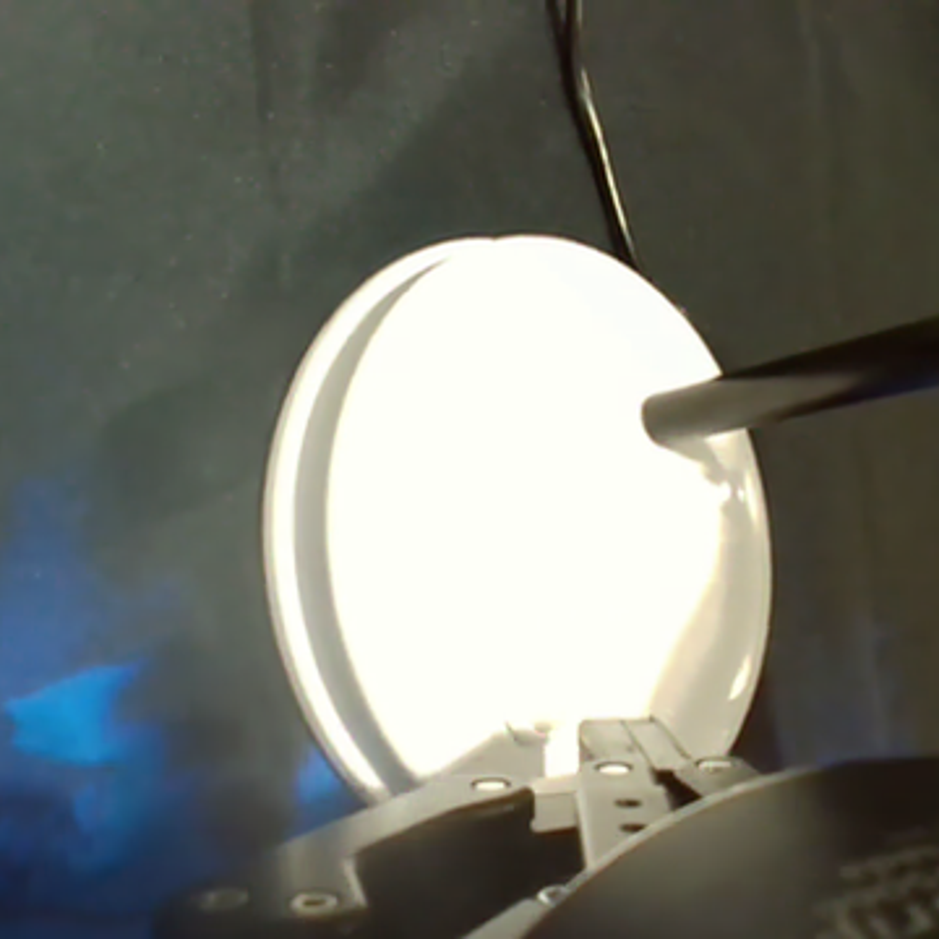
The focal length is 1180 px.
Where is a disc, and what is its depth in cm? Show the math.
Pixel: (502, 509)
Opposite edges: (474, 237), (540, 736)
Size in the image = sqrt((540 - 474)^2 + (736 - 237)^2) = 503 px
Physical size: about 10.9 cm
Depth = focal length * physical size / size in the image = 1180 * 10.9 / 503 = 25.6 cm
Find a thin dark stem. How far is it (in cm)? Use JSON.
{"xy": [932, 353], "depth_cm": 22.0}
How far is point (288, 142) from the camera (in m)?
0.254
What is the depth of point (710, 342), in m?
0.342
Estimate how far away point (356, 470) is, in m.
0.231
